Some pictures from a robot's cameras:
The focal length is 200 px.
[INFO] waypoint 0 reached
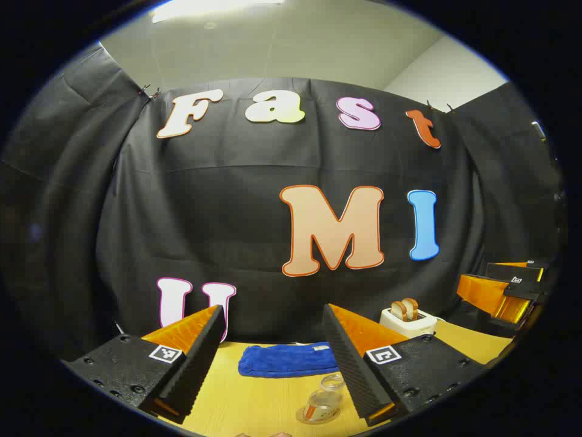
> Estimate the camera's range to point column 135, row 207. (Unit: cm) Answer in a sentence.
The estimated depth of point column 135, row 207 from the camera is 56.0 cm.
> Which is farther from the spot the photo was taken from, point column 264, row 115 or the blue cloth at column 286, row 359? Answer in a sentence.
Out of point column 264, row 115 and the blue cloth at column 286, row 359, the one further from the camera is point column 264, row 115.
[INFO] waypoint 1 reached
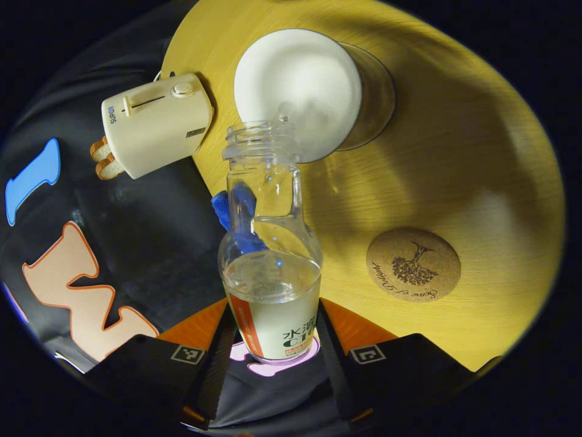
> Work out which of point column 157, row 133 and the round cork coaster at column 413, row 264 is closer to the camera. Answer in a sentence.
Of point column 157, row 133 and the round cork coaster at column 413, row 264, nearest the camera position is the round cork coaster at column 413, row 264.
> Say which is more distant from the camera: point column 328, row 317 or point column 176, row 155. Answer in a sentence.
From the camera's viewpoint, the farther of point column 328, row 317 and point column 176, row 155 is point column 176, row 155.
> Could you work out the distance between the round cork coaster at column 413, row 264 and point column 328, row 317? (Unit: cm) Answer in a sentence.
distance from the round cork coaster at column 413, row 264 to point column 328, row 317 is roughly 8.4 cm
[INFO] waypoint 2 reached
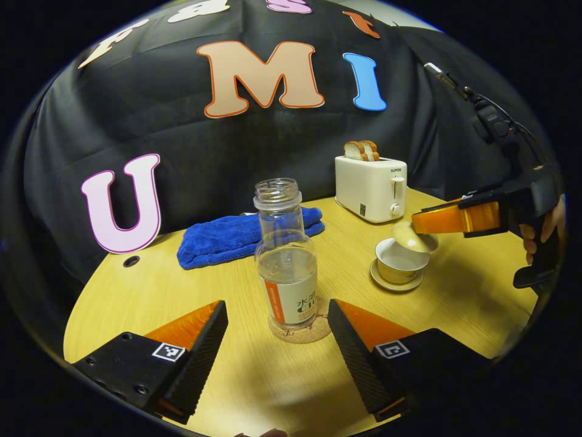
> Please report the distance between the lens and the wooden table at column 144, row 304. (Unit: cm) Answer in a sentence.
Seen from the camera, the wooden table at column 144, row 304 lies at a depth of 23.1 cm.
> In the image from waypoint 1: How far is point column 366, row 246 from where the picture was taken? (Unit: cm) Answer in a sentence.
The distance from the camera to point column 366, row 246 comes out to 17.5 cm.
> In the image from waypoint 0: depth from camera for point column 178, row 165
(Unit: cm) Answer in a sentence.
The z-distance from the camera to point column 178, row 165 is 59.7 cm.
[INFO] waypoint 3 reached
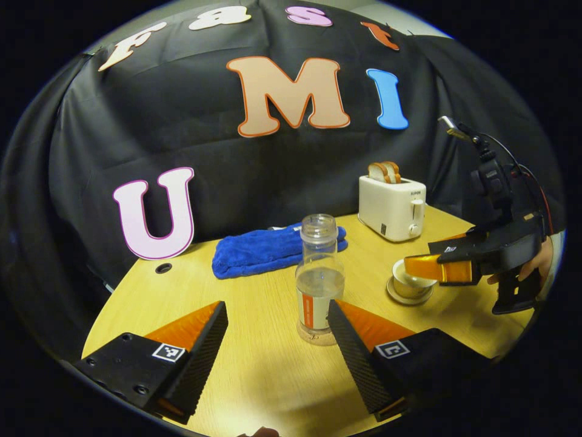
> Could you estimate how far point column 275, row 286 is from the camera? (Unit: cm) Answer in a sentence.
In this image, the depth of point column 275, row 286 is roughly 36.0 cm.
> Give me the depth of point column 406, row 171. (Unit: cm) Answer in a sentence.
The distance between the lens and point column 406, row 171 is 66.5 cm.
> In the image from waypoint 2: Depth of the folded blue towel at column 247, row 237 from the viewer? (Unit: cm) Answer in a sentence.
The range from the camera to the folded blue towel at column 247, row 237 is 39.4 cm.
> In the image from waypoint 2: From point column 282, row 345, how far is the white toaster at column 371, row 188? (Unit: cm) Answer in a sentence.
The actual distance between point column 282, row 345 and the white toaster at column 371, row 188 is close to 38.1 cm.
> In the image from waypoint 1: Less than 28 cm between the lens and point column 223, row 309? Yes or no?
yes
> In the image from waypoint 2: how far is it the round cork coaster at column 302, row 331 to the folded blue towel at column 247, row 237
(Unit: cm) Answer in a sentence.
A straight line from the round cork coaster at column 302, row 331 to the folded blue towel at column 247, row 237 would be 25.0 cm long.
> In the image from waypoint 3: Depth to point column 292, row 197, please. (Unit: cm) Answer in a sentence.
The distance from the camera to point column 292, row 197 is 59.8 cm.
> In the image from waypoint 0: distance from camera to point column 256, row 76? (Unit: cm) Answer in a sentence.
Point column 256, row 76 sits 91.4 cm from the camera.
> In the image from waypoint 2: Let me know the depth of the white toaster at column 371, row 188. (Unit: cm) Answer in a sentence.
Relative to the camera, the white toaster at column 371, row 188 sits at a depth of 40.5 cm.
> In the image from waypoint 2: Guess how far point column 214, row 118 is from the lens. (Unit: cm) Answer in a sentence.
The estimated depth of point column 214, row 118 from the camera is 41.0 cm.
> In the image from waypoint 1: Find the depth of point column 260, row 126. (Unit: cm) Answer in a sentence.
From the lens, point column 260, row 126 is about 7.7 cm away.
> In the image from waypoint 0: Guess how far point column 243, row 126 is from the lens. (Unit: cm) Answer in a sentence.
From the lens, point column 243, row 126 is about 66.8 cm away.
